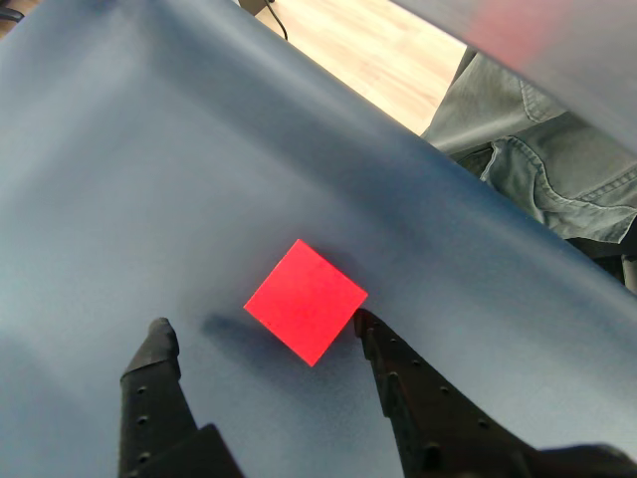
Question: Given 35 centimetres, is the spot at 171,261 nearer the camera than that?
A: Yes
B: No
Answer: A

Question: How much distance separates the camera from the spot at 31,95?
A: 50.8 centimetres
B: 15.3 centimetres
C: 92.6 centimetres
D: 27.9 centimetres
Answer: B

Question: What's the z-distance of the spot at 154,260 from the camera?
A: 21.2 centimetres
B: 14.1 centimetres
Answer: B

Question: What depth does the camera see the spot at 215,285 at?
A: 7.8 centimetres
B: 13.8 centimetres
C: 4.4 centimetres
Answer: B

